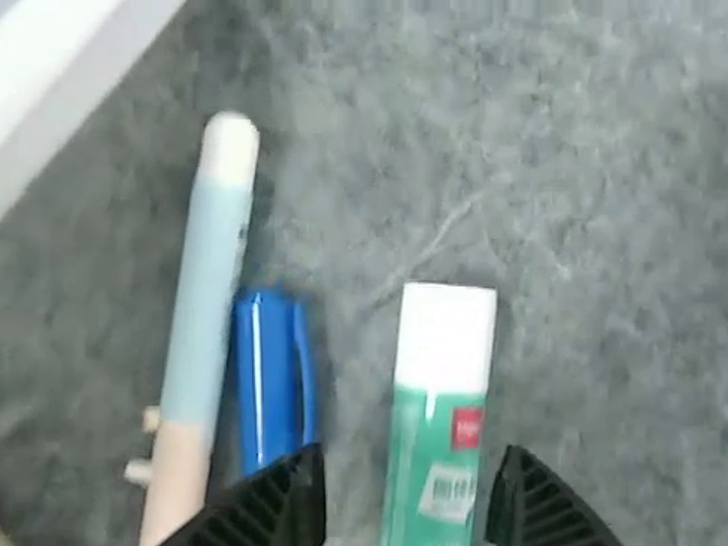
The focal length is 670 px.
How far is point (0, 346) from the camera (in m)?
0.146
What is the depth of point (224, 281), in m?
0.140
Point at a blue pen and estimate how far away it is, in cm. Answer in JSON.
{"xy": [275, 366], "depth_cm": 14.3}
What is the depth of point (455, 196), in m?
0.150
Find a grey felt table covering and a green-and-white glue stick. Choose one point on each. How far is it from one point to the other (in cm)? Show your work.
Grey felt table covering: pixel (627, 164), depth ≈ 15.2 cm
Green-and-white glue stick: pixel (448, 321), depth ≈ 14.0 cm
Offset in the image plane ≈ 5.5 cm
Depth offset = 15.2 − 14.0 = 1.2 cm
Total distance = √(offset in the image plane² + depth offset²) = √(5.5² + 1.2²) = 5.6 cm
